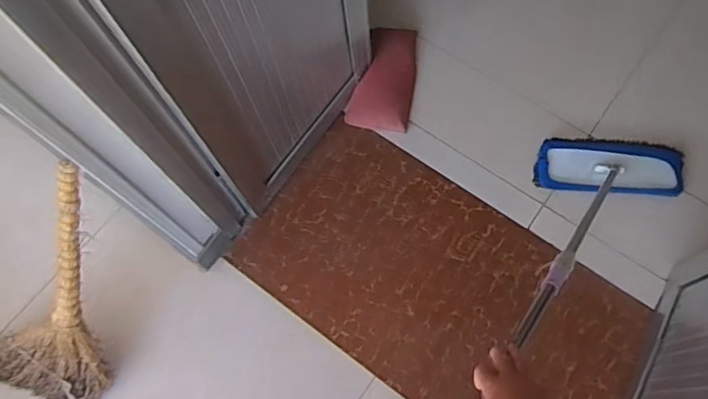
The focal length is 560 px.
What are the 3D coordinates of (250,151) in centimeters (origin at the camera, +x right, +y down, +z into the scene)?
(-24.5, -11.7, 136.9)

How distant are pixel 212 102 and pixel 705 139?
127.2 cm

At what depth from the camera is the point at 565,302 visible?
139.6 cm

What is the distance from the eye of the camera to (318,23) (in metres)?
1.293

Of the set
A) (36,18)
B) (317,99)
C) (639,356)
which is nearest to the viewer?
(36,18)

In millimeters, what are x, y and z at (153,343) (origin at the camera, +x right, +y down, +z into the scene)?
(-507, 364, 1481)

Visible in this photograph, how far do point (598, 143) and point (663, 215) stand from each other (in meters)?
0.251

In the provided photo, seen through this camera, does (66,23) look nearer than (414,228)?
Yes

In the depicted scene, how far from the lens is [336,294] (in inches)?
58.68

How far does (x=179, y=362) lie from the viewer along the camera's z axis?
147.0 centimetres

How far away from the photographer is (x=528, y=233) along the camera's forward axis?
147.7 cm

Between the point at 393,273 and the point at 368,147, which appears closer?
the point at 393,273

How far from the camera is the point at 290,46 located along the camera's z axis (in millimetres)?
1251

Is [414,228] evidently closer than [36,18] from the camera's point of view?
No

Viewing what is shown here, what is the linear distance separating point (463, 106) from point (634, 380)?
0.893m

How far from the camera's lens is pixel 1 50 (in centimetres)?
69.1

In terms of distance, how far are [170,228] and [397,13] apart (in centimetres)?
116.9

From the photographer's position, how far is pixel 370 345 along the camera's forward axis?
1.429 m

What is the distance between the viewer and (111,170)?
1.030 m

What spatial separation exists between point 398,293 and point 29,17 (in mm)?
1031

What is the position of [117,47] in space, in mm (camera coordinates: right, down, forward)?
(-338, -219, 827)

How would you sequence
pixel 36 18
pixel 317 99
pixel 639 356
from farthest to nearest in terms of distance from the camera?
pixel 317 99, pixel 639 356, pixel 36 18

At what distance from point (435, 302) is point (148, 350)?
73.9 cm
